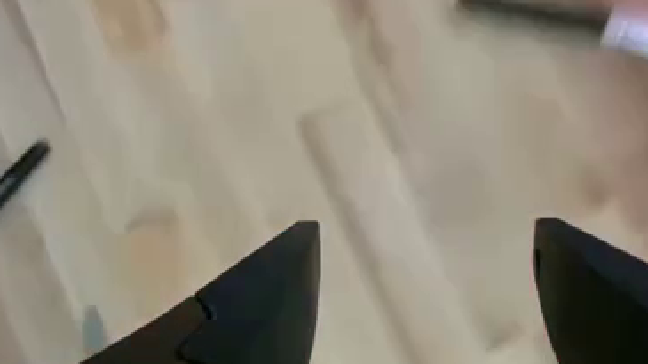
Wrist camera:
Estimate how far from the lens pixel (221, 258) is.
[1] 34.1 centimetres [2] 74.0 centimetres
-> [1] 34.1 centimetres
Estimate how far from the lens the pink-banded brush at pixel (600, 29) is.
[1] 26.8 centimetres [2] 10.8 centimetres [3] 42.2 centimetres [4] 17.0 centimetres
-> [1] 26.8 centimetres
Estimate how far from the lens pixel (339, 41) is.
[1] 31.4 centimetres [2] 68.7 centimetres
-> [1] 31.4 centimetres
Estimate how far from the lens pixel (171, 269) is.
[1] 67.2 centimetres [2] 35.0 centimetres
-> [2] 35.0 centimetres
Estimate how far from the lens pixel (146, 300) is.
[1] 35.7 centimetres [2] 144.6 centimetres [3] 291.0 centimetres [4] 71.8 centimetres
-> [1] 35.7 centimetres
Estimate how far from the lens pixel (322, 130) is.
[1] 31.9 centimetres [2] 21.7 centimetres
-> [1] 31.9 centimetres
